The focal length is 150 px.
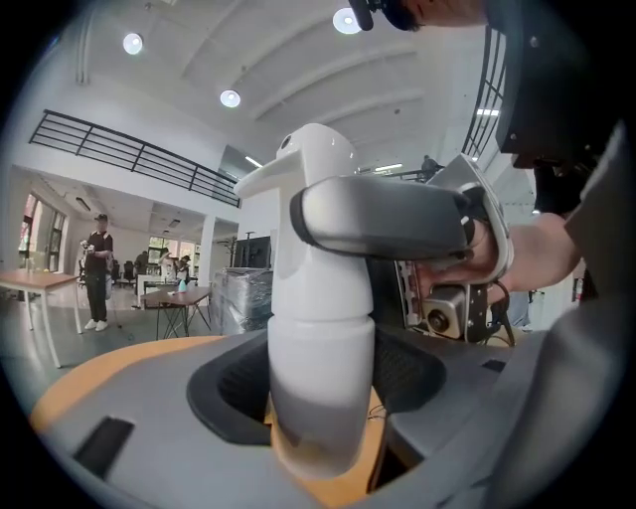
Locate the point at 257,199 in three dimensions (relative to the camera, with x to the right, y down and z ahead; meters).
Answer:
(-1.913, -1.697, 4.552)

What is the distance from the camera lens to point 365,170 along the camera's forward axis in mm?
7180

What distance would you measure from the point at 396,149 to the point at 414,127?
1405 millimetres

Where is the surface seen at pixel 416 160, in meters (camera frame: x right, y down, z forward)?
(4.957, -4.492, 5.908)

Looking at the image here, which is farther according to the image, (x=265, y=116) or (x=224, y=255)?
(x=224, y=255)

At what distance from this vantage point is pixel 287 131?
5.407 meters

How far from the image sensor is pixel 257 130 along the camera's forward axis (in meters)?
5.134

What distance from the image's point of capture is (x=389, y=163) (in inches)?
258.85

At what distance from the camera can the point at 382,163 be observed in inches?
262.84

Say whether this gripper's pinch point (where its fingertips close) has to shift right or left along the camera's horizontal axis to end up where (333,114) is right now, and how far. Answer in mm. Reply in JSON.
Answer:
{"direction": "right", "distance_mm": 635}

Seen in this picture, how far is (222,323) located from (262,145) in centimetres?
695.5

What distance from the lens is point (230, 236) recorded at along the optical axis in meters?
7.194

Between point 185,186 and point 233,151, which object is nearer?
point 185,186

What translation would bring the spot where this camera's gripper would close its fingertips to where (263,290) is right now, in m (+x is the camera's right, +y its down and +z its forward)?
(-0.571, 0.370, 1.410)

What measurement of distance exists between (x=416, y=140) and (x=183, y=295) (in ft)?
28.622

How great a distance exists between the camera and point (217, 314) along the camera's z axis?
4.803ft

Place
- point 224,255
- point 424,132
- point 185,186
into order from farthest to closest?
point 224,255 > point 424,132 > point 185,186

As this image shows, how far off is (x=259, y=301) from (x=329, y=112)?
21.588 ft

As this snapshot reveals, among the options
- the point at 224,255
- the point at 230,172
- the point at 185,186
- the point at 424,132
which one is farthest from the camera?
the point at 224,255

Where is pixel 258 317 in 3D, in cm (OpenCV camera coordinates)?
(-59.7, 68.9, 141.8)

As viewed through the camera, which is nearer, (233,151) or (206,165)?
(206,165)

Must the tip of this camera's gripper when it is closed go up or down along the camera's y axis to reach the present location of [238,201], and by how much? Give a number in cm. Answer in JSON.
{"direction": "up", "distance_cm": 194.6}

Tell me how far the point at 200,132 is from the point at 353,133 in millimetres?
5849

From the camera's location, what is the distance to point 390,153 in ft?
19.533

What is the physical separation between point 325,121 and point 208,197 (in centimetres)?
519.1

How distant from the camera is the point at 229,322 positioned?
4.491 feet

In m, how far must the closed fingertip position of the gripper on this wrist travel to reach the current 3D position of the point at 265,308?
1.585
